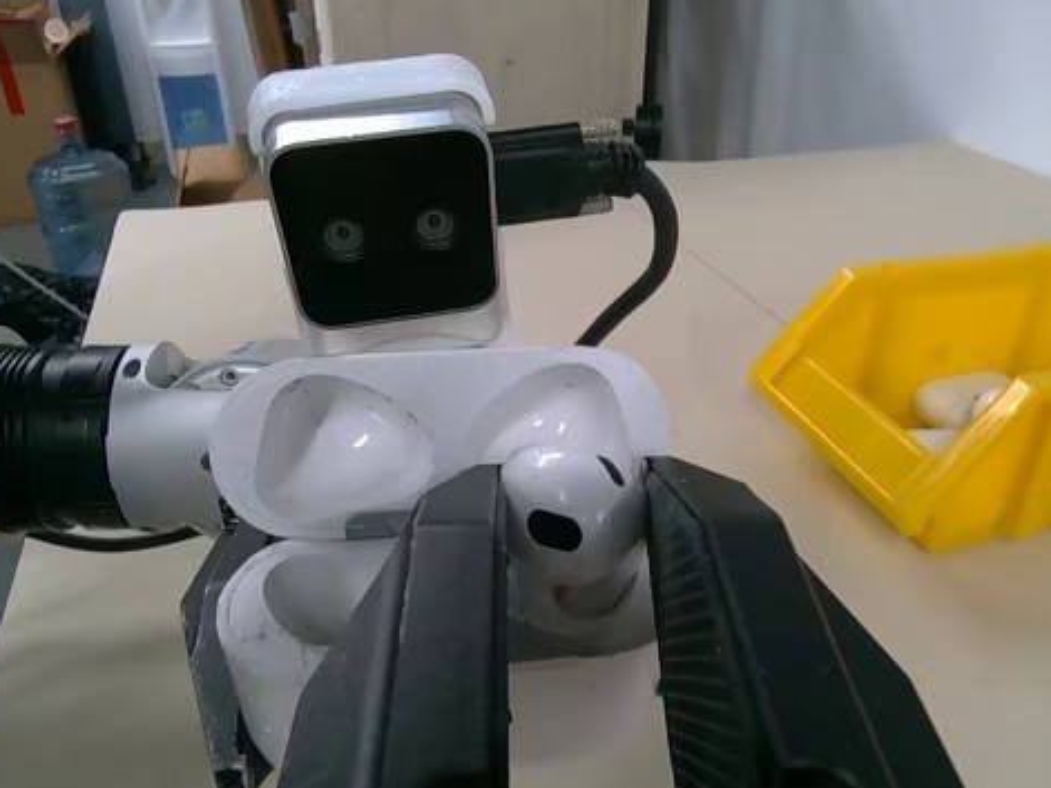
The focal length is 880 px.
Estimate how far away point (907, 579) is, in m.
0.319
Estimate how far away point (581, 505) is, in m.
0.094
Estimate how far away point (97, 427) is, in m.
0.238
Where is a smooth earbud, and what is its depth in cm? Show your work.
Position in the image: (554, 516)
Edges: (573, 449), (573, 588)
Apparent size = 588 - 449 = 139 px
Physical size ≈ 1.5 cm
Distance = focal length * physical size / apparent size = 880 * 1.5 / 139 = 9.5 cm
